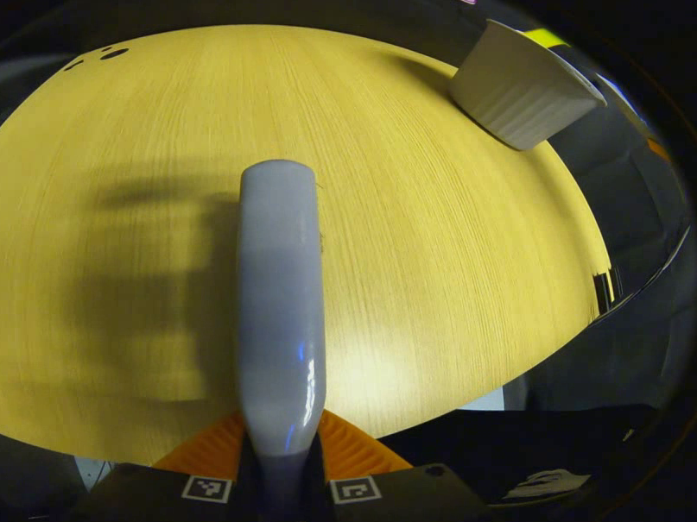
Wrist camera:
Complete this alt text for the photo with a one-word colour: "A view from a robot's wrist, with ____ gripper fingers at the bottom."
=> Orange
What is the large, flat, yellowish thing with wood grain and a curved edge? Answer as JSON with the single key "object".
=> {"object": "table"}
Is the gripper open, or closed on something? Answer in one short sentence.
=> The gripper is closed on a long, smooth, grey-white object.
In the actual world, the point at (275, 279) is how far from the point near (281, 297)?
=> 0.8 centimetres
